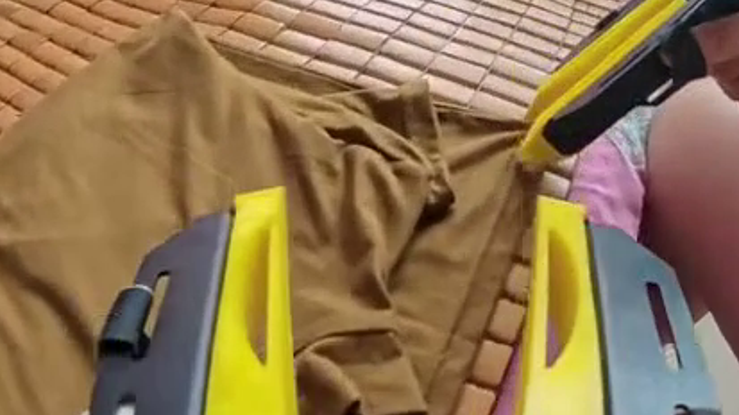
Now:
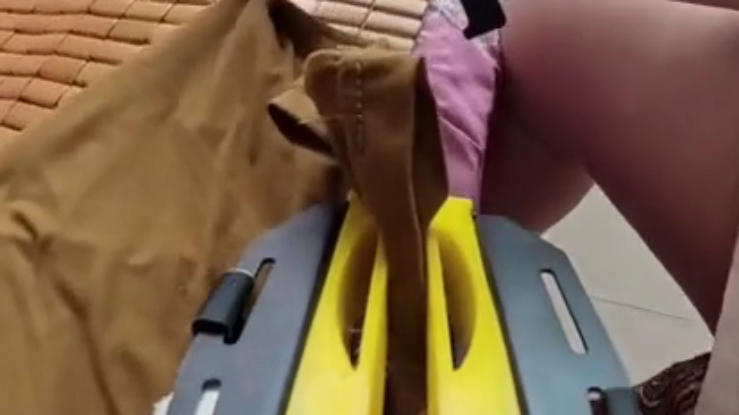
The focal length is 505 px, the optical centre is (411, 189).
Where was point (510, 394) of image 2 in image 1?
moved
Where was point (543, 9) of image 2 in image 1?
[711, 150]
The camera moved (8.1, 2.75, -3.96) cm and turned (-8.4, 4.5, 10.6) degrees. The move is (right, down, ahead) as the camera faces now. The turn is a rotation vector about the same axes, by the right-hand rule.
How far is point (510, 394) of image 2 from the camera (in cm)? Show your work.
Match in image 1: it moved, so can't triangulate
Depth by eye ≈ 7.4 cm
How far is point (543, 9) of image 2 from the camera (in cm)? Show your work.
Match in image 1: (711, 150)
Lens distortion: too large to triangulate
Depth by eye ≈ 39.5 cm
